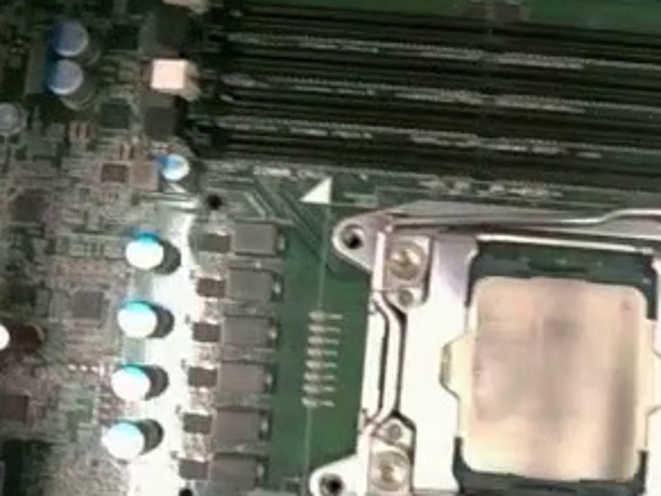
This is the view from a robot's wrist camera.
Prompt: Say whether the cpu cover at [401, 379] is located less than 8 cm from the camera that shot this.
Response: no

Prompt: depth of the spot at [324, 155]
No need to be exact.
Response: about 21 cm

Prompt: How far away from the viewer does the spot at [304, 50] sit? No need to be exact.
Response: about 21 cm

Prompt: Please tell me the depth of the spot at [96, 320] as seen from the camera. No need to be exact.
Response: about 21 cm

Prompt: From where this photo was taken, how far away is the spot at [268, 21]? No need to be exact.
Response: about 21 cm

